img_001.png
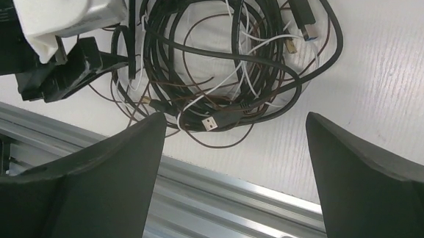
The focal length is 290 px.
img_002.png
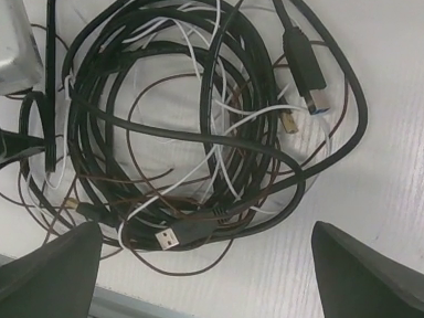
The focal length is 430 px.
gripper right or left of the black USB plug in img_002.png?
left

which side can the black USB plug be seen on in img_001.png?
right

